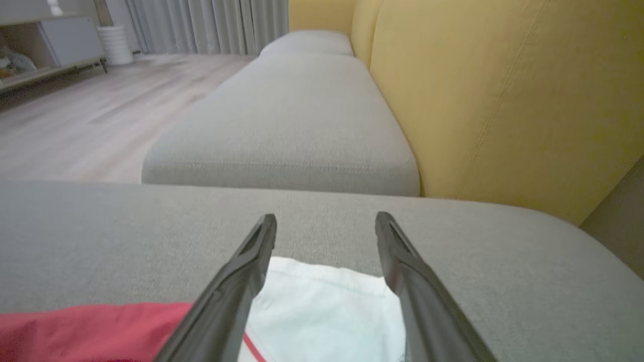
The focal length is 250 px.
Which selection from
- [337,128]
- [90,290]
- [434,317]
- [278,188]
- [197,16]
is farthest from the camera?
[197,16]

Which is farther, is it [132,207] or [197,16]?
[197,16]

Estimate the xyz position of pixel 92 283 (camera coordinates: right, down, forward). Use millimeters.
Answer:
(-190, 68, 198)

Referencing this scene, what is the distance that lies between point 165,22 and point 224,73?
1525 mm

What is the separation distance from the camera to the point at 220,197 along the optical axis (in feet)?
1.038

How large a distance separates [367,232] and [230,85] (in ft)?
2.325

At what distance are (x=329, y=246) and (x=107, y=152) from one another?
1.389 meters

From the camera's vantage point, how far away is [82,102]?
1.689 meters

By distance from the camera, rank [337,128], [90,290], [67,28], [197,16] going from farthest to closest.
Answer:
[197,16], [67,28], [337,128], [90,290]

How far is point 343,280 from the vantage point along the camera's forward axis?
208 mm

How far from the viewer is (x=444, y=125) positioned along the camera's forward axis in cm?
44.6

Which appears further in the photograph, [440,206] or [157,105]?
[157,105]

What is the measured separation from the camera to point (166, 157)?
0.461m

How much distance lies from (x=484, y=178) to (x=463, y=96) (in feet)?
0.456

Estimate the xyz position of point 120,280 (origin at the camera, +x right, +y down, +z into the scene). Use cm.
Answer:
(-16.8, 6.6, 20.1)

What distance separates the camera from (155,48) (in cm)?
314.6

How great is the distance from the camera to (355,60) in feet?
3.872

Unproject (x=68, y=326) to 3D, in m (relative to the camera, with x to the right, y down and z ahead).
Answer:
(-0.169, 0.083, 0.157)

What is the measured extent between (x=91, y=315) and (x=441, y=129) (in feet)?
1.717

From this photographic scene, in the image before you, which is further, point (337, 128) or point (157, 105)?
point (157, 105)

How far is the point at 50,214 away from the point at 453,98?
0.589 metres

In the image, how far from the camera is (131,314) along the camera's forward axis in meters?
0.171

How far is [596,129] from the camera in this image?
32.7 centimetres
